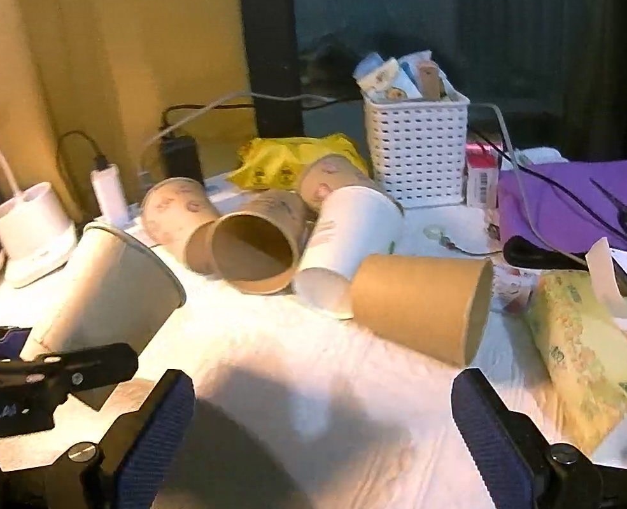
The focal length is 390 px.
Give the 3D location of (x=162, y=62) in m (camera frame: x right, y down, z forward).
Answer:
(-0.155, -0.197, 0.346)

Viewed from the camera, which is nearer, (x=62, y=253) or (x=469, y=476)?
(x=469, y=476)

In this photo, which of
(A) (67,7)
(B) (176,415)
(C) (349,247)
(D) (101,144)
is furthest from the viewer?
(D) (101,144)

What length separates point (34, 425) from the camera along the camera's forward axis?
10.2cm

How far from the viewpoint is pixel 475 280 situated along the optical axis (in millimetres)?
200

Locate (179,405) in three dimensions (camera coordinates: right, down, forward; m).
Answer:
(-0.038, 0.042, 0.100)

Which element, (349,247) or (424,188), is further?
(424,188)

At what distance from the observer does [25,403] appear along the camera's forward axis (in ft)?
0.33

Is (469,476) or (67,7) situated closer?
(469,476)

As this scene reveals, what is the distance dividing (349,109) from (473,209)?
198 mm

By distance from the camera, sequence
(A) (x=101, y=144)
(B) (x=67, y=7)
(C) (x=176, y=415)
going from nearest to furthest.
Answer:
(C) (x=176, y=415) < (B) (x=67, y=7) < (A) (x=101, y=144)

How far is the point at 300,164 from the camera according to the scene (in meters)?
0.39

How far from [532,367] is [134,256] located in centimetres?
24.5

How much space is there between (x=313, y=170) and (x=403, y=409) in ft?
0.74

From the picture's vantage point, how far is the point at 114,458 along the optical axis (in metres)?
0.07

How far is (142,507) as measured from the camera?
0.231ft

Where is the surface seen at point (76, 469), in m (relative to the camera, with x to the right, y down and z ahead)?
(-0.051, 0.045, 0.063)

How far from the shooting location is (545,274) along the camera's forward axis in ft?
0.74

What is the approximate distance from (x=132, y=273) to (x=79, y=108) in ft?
1.05

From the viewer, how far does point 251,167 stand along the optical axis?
1.282 feet

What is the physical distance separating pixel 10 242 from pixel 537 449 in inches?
19.78

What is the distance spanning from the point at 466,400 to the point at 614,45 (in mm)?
993

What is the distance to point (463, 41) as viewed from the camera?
0.57 m
